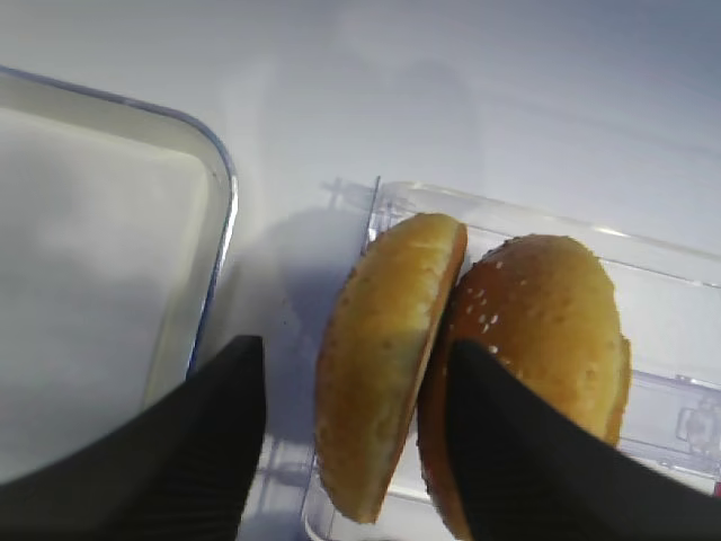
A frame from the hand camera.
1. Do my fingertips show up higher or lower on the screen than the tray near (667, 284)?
In the image, the fingertips appear lower than the tray near (667, 284).
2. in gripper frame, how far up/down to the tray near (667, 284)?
Go 3.1 centimeters down.
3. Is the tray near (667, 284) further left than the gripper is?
No
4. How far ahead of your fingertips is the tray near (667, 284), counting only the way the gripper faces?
10.9 centimeters more.
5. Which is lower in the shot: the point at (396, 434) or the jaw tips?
The point at (396, 434) is lower in the shot.
